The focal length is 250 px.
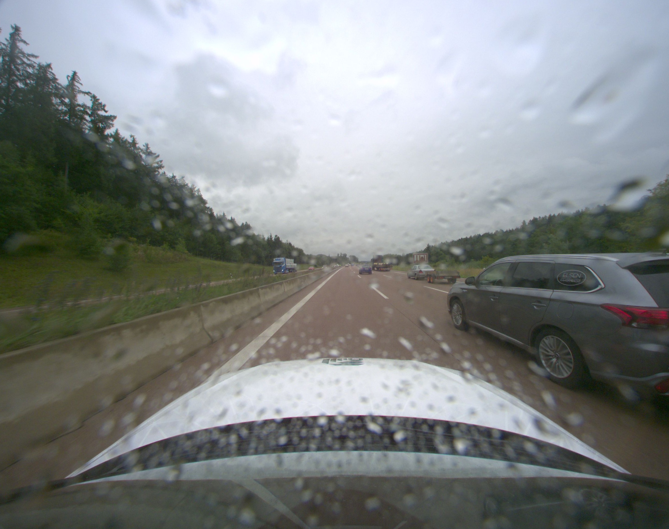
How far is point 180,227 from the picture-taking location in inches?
2578

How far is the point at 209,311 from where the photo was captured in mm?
5324

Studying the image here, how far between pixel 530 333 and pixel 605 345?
3.18ft

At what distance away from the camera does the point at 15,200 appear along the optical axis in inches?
971

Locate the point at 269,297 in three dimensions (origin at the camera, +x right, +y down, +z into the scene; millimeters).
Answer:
(-2638, 1284, 9497)

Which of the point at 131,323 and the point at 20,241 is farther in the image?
the point at 20,241

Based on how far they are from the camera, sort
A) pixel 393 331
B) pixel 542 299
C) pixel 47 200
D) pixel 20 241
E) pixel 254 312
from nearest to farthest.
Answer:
pixel 542 299 → pixel 393 331 → pixel 254 312 → pixel 20 241 → pixel 47 200

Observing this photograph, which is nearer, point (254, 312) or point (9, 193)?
point (254, 312)

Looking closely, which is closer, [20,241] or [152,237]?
[20,241]

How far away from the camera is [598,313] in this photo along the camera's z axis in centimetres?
258

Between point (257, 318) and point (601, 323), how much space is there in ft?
22.8

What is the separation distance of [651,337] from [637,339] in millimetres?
133

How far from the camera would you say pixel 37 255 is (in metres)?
26.9

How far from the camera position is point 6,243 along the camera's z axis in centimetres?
2400

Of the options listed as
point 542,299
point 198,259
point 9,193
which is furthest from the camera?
point 198,259

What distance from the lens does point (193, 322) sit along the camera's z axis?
4729mm

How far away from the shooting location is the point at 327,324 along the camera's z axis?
20.9 ft

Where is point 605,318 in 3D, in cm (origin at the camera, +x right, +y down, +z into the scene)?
(269, 55, 252)

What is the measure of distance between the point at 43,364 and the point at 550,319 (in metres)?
5.60

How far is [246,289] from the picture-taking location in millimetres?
7917

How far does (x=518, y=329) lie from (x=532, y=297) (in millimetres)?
557

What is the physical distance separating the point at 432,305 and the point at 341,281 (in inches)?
541

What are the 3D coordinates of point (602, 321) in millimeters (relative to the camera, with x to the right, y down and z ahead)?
(2702, 594, 2565)
